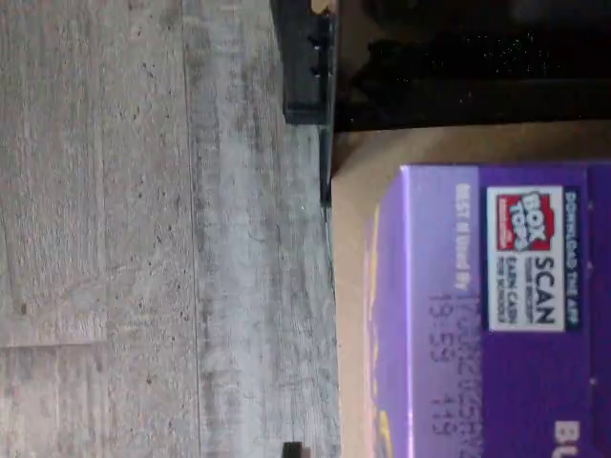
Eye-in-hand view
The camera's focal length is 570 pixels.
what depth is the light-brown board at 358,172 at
Roughly 302mm from the viewpoint.
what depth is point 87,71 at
Roughly 381mm from the viewpoint.
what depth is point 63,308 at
Roughly 372mm from the viewpoint.
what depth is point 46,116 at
Roughly 379mm from the viewpoint.
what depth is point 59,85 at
Roughly 380mm from the viewpoint.
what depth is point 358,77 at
Roughly 240mm from the viewpoint.
